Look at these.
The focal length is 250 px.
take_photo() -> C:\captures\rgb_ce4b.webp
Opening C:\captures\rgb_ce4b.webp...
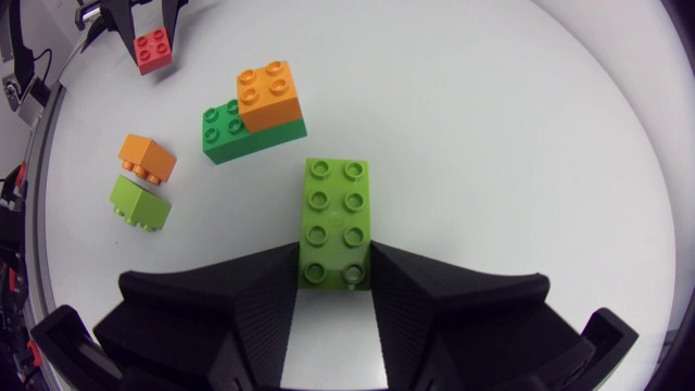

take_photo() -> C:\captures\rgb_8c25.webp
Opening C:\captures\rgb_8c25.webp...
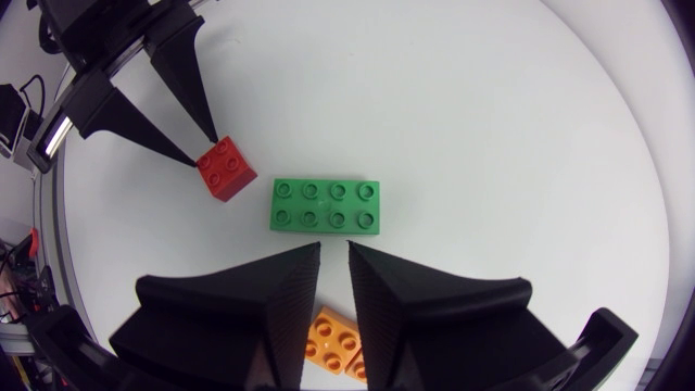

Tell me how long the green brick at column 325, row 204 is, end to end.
Approx. 62 mm

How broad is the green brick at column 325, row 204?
Approx. 31 mm

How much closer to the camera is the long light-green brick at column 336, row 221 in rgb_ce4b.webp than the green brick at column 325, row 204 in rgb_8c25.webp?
26 mm

